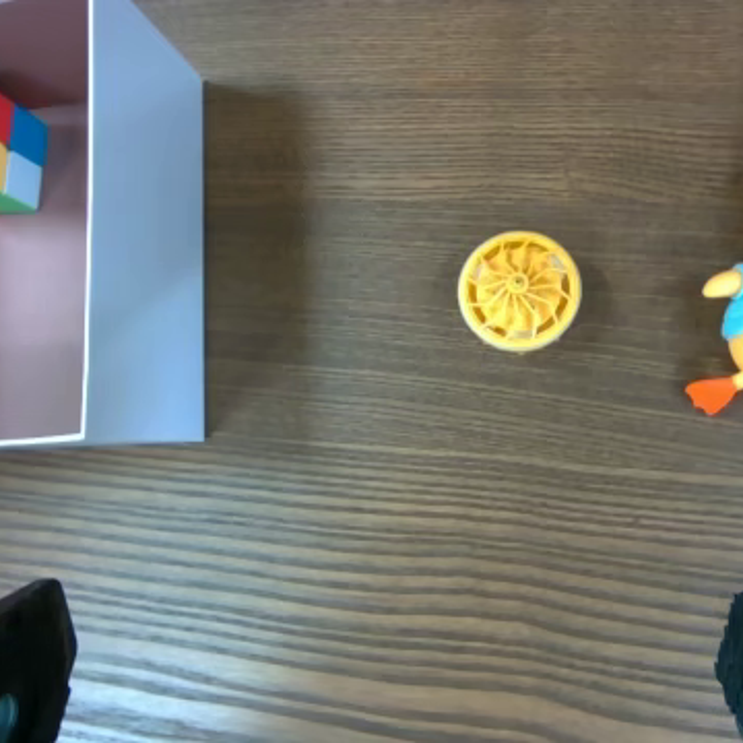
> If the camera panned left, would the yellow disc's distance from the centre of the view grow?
Yes
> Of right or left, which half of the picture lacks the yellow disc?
Left
